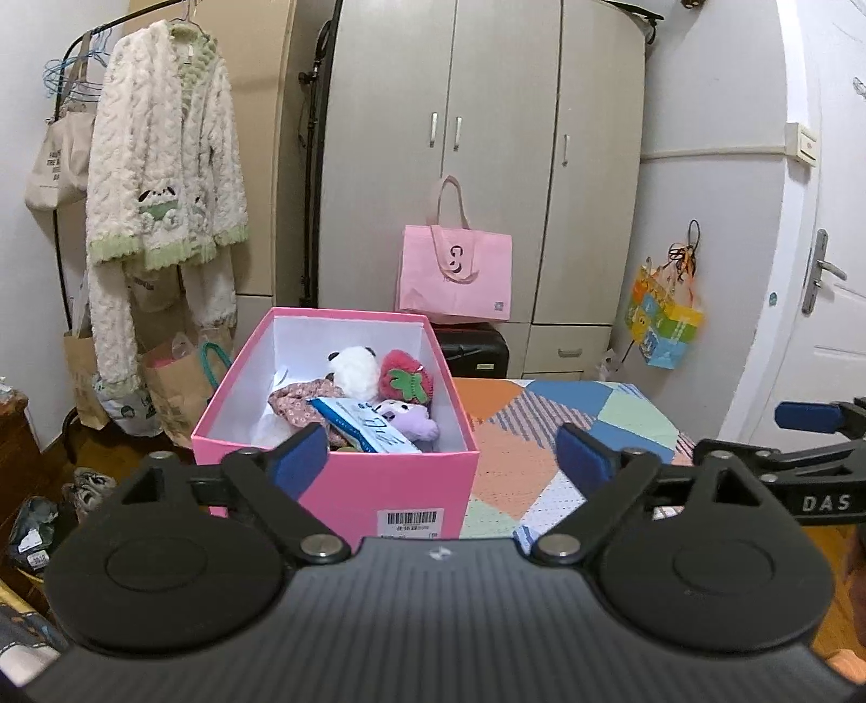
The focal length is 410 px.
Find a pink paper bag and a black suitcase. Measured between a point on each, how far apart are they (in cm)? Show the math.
Pink paper bag: at (455, 274), depth ≈ 111.0 cm
Black suitcase: at (476, 350), depth ≈ 108.5 cm
Difference across the image ≈ 21.5 cm
Depth difference = 111.0 − 108.5 = 2.5 cm
Total distance = √(difference across the image² + depth difference²) = √(21.5² + 2.5²) = 21.6 cm
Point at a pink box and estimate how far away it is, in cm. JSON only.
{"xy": [290, 345], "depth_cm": 50.3}
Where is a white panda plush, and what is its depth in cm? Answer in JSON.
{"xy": [353, 367], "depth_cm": 45.5}
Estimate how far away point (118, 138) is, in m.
0.571
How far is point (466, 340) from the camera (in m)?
1.108
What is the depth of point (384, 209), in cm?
112.3
